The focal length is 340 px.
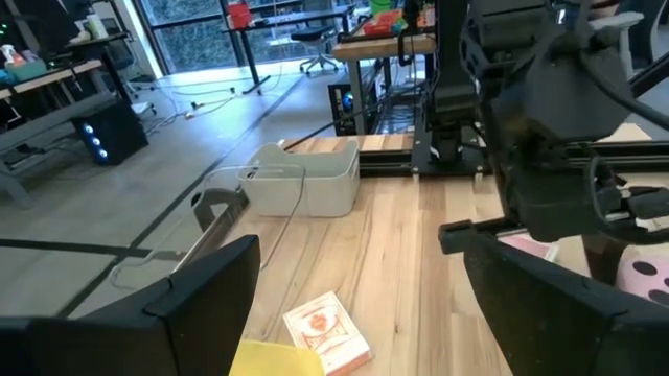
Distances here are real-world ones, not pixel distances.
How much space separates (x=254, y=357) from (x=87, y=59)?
13.500 feet

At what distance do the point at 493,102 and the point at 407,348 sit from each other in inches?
10.05

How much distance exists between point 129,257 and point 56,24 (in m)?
2.858

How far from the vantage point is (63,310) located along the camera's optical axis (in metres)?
1.673

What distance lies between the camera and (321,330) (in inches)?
14.42

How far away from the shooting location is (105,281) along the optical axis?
5.910 ft

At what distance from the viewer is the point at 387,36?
5.792ft

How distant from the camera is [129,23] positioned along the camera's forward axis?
14.865ft

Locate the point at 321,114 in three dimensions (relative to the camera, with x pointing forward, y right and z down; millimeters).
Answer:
(3208, -144, -727)

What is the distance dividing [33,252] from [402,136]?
2556 millimetres

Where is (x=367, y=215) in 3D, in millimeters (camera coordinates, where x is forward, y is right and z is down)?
(551, 50, 40)

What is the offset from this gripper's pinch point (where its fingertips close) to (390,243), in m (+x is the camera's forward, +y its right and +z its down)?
(0.379, 0.067, 0.057)

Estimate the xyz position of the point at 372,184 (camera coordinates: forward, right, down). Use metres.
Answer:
(0.628, 0.067, -0.013)

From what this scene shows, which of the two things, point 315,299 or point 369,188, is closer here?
point 315,299

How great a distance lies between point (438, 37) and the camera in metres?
0.492

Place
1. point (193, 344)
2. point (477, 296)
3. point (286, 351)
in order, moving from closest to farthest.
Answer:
point (193, 344) → point (477, 296) → point (286, 351)

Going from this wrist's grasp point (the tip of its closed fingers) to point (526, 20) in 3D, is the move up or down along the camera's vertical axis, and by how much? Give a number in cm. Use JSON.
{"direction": "up", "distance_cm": 15.9}

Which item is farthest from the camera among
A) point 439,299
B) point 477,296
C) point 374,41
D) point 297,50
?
point 297,50

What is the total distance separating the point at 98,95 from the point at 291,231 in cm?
355.5

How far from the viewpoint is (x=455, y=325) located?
1.199 ft

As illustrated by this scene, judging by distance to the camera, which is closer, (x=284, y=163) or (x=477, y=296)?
(x=477, y=296)

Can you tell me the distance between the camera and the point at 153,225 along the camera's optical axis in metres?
2.173

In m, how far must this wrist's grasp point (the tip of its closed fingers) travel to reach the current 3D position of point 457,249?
0.220

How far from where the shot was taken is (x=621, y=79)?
208mm

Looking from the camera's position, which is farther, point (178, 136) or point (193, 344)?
point (178, 136)

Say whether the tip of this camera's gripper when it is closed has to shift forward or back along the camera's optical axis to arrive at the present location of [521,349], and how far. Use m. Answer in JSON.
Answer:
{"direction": "back", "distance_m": 0.029}

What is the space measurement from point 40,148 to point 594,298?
13.613 ft
